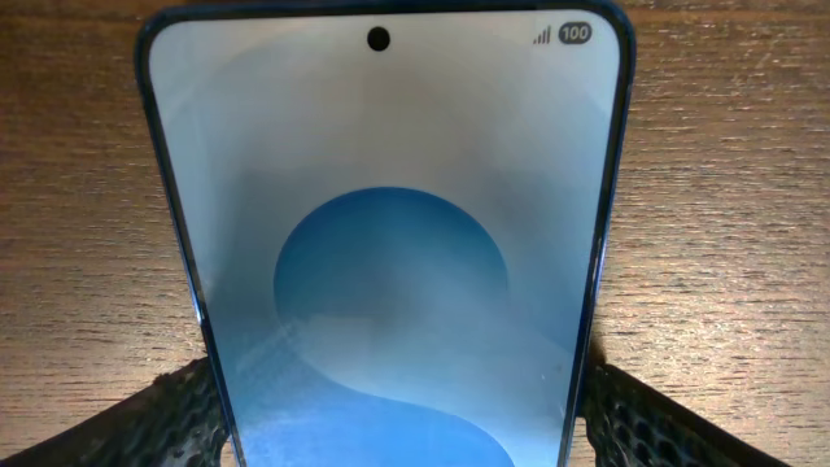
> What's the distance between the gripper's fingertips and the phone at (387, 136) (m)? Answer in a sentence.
The distance separating the phone at (387, 136) from the fingertips is 0.056 metres.
